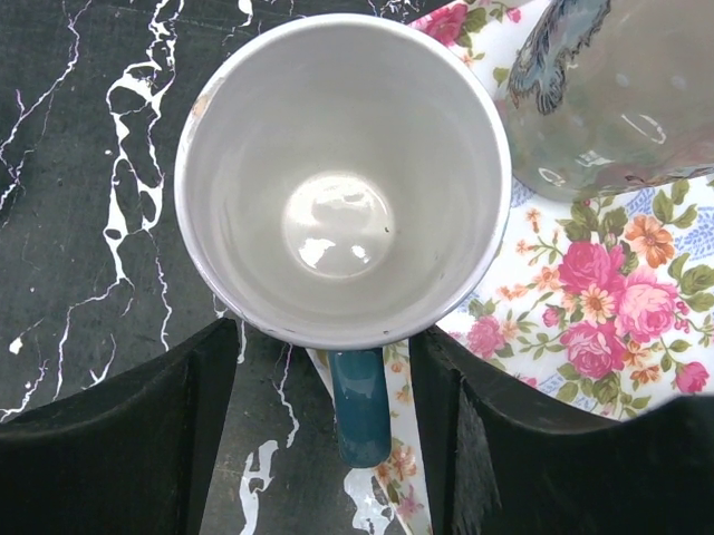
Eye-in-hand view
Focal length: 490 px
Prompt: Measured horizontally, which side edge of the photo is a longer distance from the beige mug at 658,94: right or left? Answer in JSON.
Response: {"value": "left"}

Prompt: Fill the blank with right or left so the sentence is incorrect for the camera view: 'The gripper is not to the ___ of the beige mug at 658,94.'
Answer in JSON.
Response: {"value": "left"}

